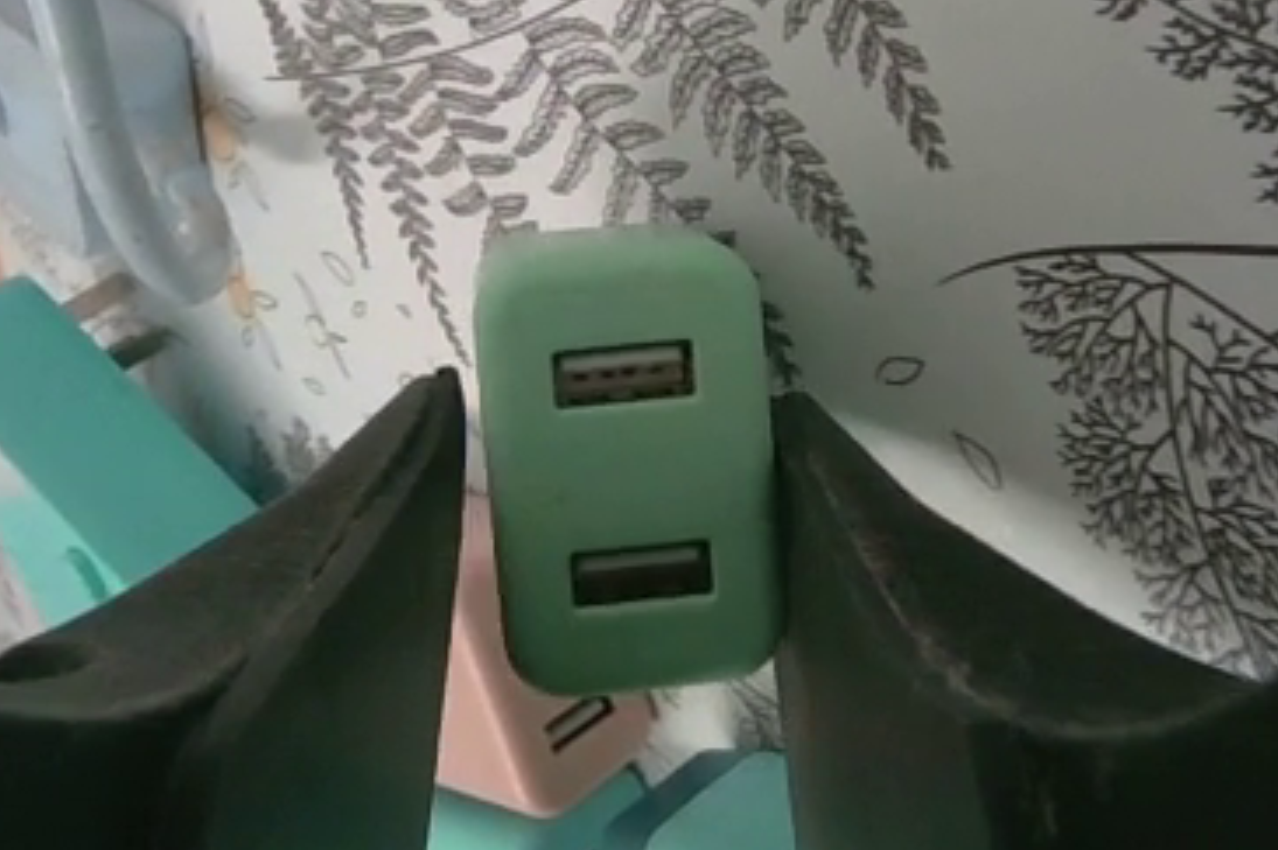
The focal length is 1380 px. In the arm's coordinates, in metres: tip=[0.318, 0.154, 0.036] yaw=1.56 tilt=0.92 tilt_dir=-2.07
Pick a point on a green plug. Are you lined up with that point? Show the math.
Green plug: at (624, 365)
Going straight down, the gripper lands at: (757, 344)
Error right in the image: about 0.012 m (measured parallel to the ground, though from here the point appears left of the landing spot)
Error up in the image: about 0.016 m
Image right, in the arm's axes = (cos(yaw), sin(yaw)) = (cos(1.56), sin(1.56)) = (0.011, 1.000)
Image up, in the arm's axes = (-sin(yaw), cos(yaw)) = (-1.000, 0.011)
Move = error right * image right + error up * image up = 0.012 * (0.011, 1.000) + 0.016 * (-1.000, 0.011) = (-0.016, 0.012) m
Target = tip + move = (0.318, 0.154) + (-0.016, 0.012) = (0.302, 0.166) m
Length of the move = sqrt((-0.016)^2 + 0.012^2) = 0.02000 m
Lined up (within 0.02 m)? 0.02000 >= 0.02, so no
